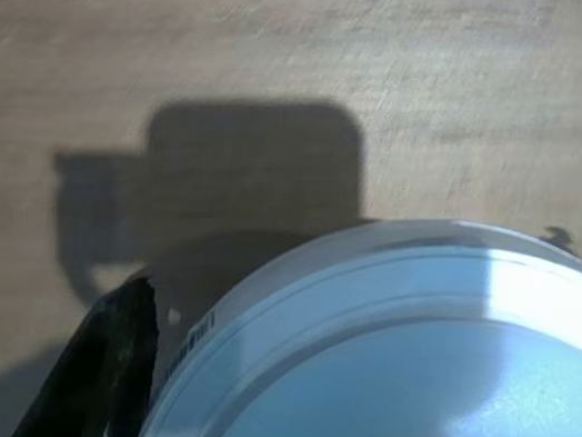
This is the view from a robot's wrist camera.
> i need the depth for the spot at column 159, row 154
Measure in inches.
6.2 inches.
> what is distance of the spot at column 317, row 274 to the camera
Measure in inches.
2.8 inches.
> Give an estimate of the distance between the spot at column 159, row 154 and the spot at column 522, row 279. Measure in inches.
4.1 inches.
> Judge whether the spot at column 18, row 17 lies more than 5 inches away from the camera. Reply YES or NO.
YES.
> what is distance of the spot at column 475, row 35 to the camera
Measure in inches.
6.1 inches.
